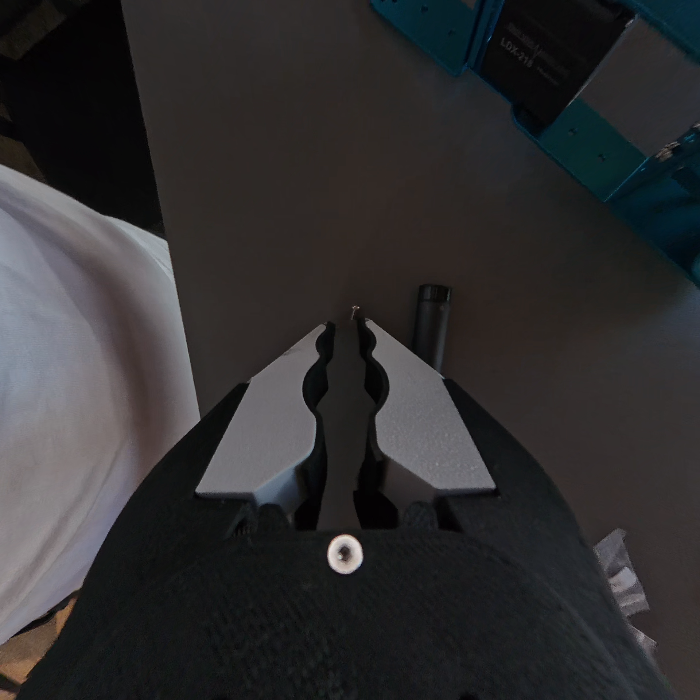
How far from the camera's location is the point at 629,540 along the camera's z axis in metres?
0.177

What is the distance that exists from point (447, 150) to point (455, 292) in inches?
2.82

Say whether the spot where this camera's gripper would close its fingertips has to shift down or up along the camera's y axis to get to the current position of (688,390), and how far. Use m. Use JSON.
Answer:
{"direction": "down", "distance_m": 0.036}

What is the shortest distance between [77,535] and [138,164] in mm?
829

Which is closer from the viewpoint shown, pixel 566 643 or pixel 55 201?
pixel 566 643

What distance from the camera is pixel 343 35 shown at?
0.469 ft

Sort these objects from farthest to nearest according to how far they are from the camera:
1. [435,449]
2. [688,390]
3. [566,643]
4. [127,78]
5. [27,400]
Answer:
[127,78]
[688,390]
[27,400]
[435,449]
[566,643]

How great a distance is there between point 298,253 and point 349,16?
11.4 cm

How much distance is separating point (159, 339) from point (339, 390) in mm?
127

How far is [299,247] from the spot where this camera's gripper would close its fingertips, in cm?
4.9

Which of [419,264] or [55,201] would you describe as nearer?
[419,264]

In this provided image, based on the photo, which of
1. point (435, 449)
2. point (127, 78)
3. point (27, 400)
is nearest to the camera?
point (435, 449)

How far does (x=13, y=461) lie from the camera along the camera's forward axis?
13.3 cm

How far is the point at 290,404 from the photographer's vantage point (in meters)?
0.087

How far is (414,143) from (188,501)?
176mm

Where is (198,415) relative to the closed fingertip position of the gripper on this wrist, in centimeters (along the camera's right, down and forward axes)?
(-10.6, 6.0, 5.6)

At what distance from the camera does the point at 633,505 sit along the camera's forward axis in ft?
0.571

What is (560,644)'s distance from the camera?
0.134 ft

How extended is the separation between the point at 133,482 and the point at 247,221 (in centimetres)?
16.8

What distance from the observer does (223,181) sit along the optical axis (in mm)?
152

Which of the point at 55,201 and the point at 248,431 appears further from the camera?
the point at 55,201

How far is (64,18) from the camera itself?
0.681 metres

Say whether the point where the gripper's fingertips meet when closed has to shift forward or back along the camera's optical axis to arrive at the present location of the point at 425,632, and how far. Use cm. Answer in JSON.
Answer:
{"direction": "back", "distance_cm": 11.1}

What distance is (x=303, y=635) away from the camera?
0.042 metres

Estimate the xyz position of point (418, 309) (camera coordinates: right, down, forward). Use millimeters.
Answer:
(35, -21, 151)

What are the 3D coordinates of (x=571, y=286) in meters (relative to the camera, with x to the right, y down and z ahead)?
(0.119, -0.034, 0.158)

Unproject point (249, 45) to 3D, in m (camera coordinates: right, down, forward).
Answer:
(-0.049, -0.149, 0.144)
